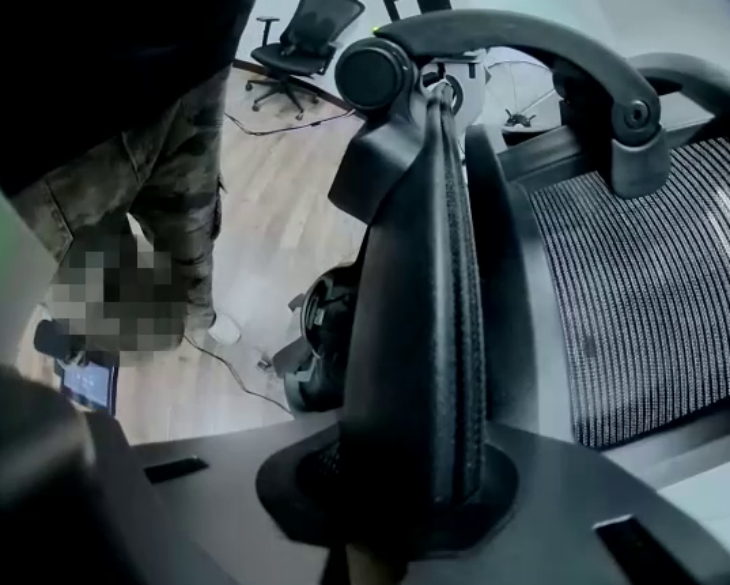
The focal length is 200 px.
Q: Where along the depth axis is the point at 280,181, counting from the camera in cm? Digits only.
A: 119.0
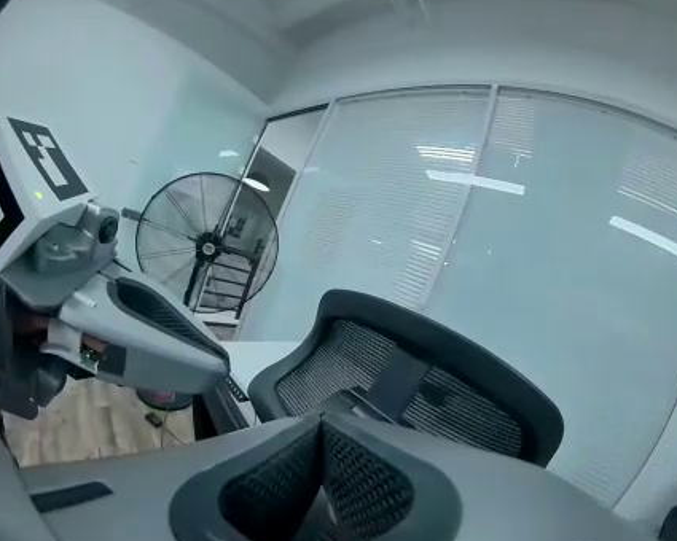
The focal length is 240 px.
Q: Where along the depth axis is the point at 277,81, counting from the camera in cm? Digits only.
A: 219.6
